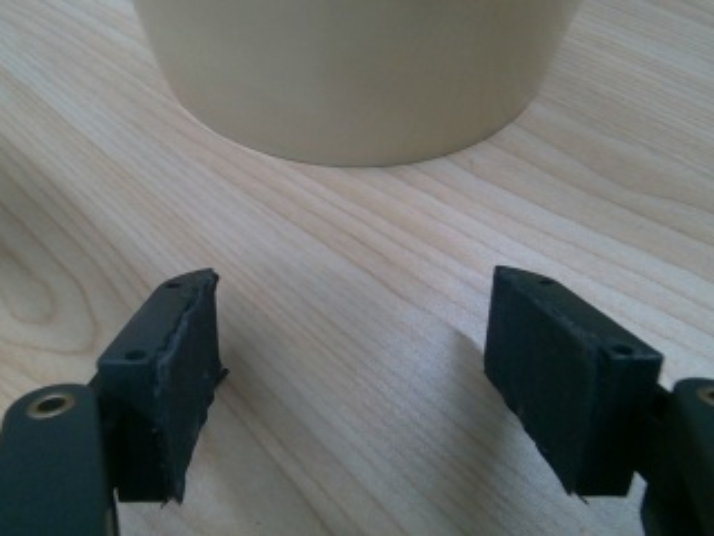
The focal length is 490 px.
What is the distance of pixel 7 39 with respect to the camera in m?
0.157

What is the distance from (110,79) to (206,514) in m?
0.134

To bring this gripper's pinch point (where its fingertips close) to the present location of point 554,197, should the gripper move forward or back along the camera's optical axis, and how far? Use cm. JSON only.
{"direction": "forward", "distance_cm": 2.4}

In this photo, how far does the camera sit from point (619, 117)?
15.5 centimetres

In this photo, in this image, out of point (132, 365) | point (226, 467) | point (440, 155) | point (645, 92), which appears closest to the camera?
point (132, 365)

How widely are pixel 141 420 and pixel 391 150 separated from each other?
0.097m

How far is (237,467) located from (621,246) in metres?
0.107

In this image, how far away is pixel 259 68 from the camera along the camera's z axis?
0.375ft

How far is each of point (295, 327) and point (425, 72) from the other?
6.7 centimetres

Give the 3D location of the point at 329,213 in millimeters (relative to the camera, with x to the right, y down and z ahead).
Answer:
(-8, -14, 128)

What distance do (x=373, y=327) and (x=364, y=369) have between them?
0.034 ft

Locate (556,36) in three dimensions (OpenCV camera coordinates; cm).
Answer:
(5.4, -6.3, 13.8)

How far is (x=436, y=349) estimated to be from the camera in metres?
0.111

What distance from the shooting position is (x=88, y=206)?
4.85 inches

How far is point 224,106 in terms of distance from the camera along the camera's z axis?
5.08 inches

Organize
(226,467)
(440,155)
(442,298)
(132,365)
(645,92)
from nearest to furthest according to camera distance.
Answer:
1. (132,365)
2. (226,467)
3. (442,298)
4. (440,155)
5. (645,92)

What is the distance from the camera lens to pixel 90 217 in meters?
0.121

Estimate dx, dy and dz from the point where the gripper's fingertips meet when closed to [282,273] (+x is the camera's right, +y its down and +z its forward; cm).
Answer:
(-1.7, -0.5, 0.5)

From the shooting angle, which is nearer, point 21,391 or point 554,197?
point 21,391

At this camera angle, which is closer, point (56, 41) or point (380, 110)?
point (380, 110)

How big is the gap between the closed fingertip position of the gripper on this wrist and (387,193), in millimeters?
35

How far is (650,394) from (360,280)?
65 millimetres

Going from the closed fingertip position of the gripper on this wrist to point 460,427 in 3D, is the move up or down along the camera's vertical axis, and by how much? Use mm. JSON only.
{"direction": "down", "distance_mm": 26}

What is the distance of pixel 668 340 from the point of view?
116mm

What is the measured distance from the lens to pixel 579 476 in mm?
69

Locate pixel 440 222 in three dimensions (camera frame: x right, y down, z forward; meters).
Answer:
(0.021, -0.012, 0.129)

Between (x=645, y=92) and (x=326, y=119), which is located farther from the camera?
(x=645, y=92)
